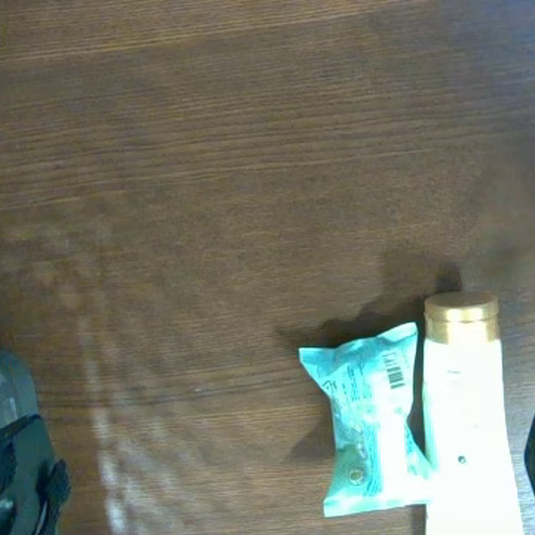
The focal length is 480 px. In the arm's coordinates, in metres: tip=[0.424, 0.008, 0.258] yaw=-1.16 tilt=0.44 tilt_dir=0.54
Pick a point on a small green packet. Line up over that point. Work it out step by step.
Small green packet: pixel (361, 372)
Going straight down, the gripper lands at: (313, 307)
Offset right in the picture: about 0.033 m
Offset up in the picture: about -0.039 m
Picture right, in the arm's axes = (cos(yaw), sin(yaw)) = (cos(-1.16), sin(-1.16)) = (0.399, -0.917)
Picture up, in the arm's axes = (-sin(yaw), cos(yaw)) = (0.917, 0.399)
Move = offset right * picture right + offset up * picture up = 0.033 * (0.399, -0.917) + (-0.039) * (0.917, 0.399) = (-0.023, -0.046) m
New position = tip + move = (0.424, 0.008) + (-0.023, -0.046) = (0.401, -0.038) m
Distance to move = sqrt((-0.023)^2 + (-0.046)^2) = 0.051 m
Lined up already (within 0.02 m)? 0.051 >= 0.02, so no
